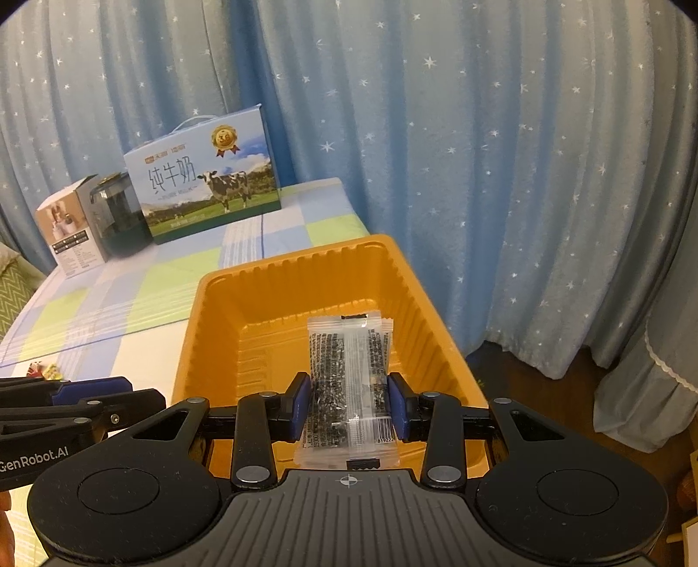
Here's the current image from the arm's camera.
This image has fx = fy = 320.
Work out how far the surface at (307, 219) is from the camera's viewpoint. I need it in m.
around 0.56 m
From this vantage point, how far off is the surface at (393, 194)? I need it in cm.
around 78 cm
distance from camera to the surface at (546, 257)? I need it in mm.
around 860 mm
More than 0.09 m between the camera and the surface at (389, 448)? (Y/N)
Y
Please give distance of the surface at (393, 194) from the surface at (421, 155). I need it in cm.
around 12 cm
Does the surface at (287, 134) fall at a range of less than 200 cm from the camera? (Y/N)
Y
